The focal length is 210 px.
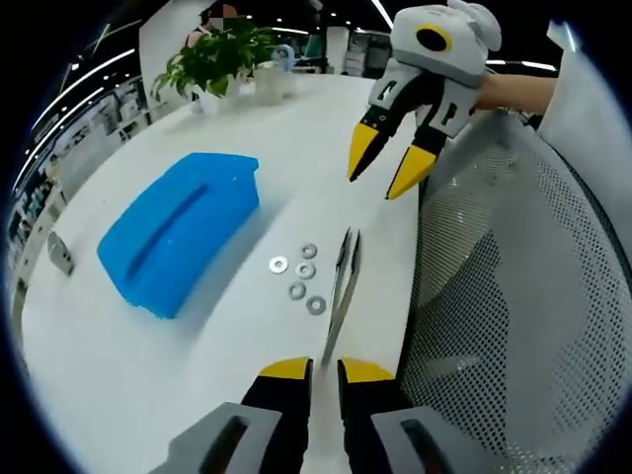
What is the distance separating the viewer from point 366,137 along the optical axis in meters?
0.14

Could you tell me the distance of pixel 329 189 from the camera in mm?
236

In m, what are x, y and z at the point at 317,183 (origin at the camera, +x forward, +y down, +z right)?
(0.243, -0.089, -0.012)

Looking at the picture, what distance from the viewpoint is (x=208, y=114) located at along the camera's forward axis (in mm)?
486

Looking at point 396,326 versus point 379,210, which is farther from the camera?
point 379,210

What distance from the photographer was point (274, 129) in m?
0.35

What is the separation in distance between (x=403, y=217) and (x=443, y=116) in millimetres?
120

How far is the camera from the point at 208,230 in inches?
6.02

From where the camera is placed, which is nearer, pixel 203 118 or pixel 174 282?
pixel 174 282

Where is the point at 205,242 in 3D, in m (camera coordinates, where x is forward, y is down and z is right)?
(0.154, -0.012, -0.102)

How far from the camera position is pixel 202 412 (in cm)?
10.0

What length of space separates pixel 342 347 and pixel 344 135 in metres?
0.35

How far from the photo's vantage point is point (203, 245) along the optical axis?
0.15 meters

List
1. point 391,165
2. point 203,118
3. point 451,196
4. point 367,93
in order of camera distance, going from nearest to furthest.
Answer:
1. point 451,196
2. point 391,165
3. point 203,118
4. point 367,93

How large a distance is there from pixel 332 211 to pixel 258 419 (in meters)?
0.19

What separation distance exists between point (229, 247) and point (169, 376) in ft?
0.43

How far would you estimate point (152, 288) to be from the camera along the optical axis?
4.24 inches

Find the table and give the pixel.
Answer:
[148, 375]
